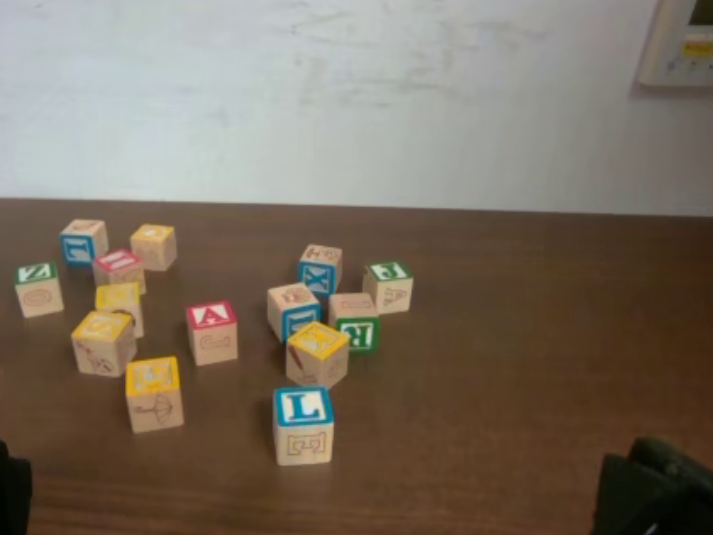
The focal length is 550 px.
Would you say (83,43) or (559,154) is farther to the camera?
(559,154)

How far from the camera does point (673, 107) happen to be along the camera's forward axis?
613 mm

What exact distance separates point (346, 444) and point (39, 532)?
16.7 centimetres

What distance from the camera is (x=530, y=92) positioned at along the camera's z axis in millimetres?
590

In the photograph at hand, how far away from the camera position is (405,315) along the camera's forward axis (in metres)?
0.45

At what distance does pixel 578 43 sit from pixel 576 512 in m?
0.45

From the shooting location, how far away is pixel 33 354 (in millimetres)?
360

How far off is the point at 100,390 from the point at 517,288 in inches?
13.77

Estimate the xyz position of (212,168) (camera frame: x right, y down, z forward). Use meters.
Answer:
(-0.161, -0.110, 0.598)

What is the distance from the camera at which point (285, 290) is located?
1.318 feet

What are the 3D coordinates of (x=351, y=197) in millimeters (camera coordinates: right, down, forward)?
(-8, -80, 632)

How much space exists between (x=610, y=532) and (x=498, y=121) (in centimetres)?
55.6

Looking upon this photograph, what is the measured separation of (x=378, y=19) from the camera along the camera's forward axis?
1.766 feet

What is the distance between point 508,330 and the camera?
0.44 m

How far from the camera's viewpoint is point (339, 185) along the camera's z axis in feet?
2.04

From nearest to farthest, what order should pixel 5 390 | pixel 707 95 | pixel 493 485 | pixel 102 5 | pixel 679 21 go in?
pixel 493 485 < pixel 5 390 < pixel 102 5 < pixel 679 21 < pixel 707 95

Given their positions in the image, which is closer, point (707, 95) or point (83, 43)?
point (83, 43)

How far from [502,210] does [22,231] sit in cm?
52.0

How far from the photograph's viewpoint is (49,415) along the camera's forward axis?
313 mm

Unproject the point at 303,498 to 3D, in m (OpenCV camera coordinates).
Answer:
(-0.028, 0.121, 0.285)

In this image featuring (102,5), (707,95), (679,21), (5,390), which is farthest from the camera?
(707,95)

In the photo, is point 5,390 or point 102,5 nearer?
point 5,390

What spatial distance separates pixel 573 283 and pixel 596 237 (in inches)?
4.69
